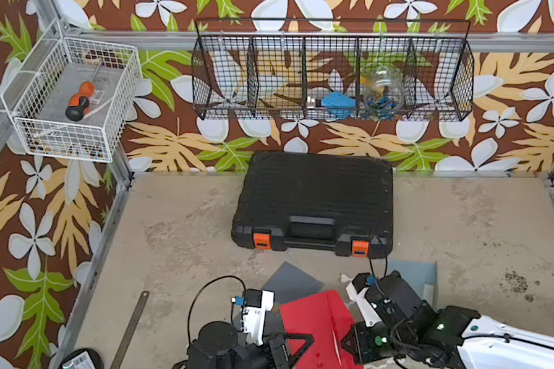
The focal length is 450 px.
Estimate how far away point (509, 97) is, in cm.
108.3
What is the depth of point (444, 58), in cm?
96.4
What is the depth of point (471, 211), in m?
1.161
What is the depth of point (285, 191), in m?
1.103
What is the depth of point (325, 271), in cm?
104.0
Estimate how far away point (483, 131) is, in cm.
116.9
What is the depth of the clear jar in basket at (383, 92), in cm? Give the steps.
Edge pixels: (383, 63), (383, 120)
True span ≈ 11.9 cm
Span in the image = 120 - 63 = 57 px
Depth = focal length * true span / span in the image = 450 * 11.9 / 57 = 93.9 cm
